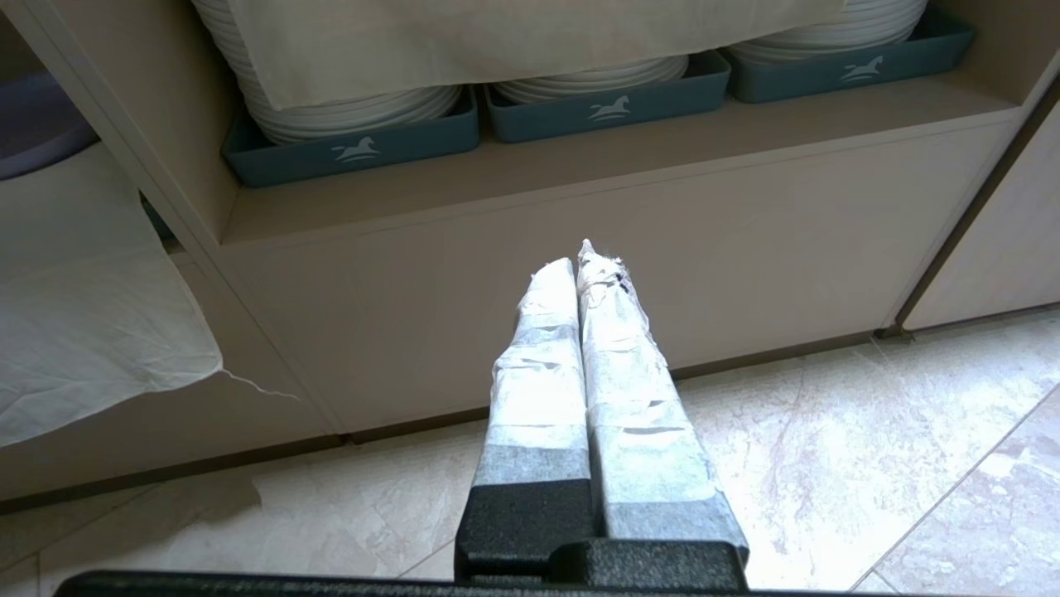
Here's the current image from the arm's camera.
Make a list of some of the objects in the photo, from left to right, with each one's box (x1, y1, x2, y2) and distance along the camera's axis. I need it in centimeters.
1. white cloth: [0, 143, 222, 446]; 49.4 cm
2. blue plastic tray: [222, 87, 479, 187]; 53.2 cm
3. beige cloth: [229, 0, 845, 109]; 46.6 cm
4. blue plastic tray: [486, 51, 730, 143]; 54.8 cm
5. blue plastic tray: [725, 5, 975, 103]; 55.3 cm

